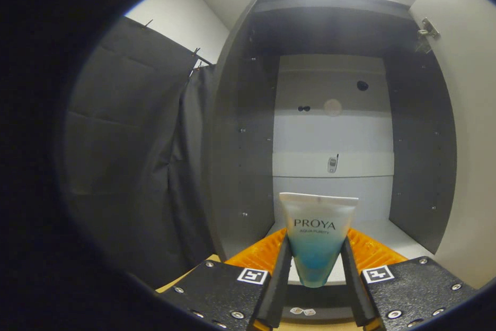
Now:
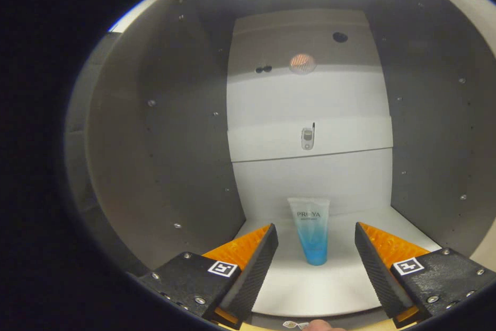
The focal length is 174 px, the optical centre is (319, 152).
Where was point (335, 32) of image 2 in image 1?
[359, 80]
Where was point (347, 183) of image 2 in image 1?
[357, 199]
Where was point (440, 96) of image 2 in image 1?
[425, 141]
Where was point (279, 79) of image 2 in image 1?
[314, 117]
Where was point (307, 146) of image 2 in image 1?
[331, 170]
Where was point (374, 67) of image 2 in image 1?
[385, 113]
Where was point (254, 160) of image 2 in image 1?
[291, 177]
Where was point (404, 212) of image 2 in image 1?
[398, 224]
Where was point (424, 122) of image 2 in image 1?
[414, 158]
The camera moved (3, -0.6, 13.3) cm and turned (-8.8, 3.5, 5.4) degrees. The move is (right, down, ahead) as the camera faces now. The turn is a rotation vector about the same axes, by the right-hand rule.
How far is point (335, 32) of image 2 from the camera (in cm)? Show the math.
Match in image 1: (359, 80)
Lens distortion: too large to triangulate
Depth ≈ 32.2 cm
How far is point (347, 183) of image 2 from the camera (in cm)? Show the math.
Match in image 1: (357, 199)
Lens distortion: too large to triangulate
Depth ≈ 35.9 cm
